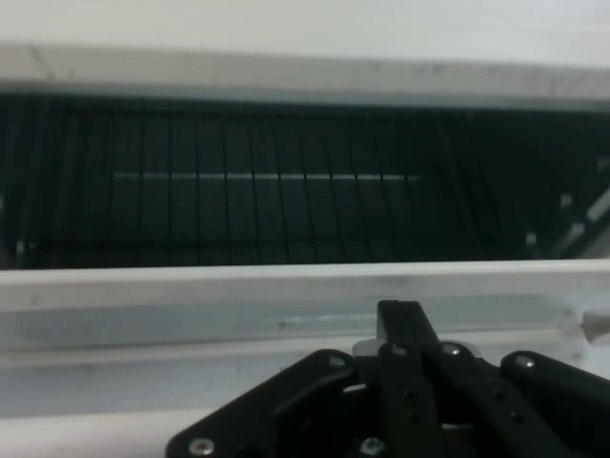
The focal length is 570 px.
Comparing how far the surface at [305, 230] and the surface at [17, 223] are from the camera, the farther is the surface at [305, 230].
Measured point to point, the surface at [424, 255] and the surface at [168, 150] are 9.9 inches apart.
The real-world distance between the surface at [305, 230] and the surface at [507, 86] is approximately 11.8 inches.
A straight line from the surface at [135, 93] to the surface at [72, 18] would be 1.2 inches long.
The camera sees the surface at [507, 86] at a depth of 8.6 inches.
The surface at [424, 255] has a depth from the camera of 20.0 inches.
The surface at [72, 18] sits 7.4 inches from the camera.
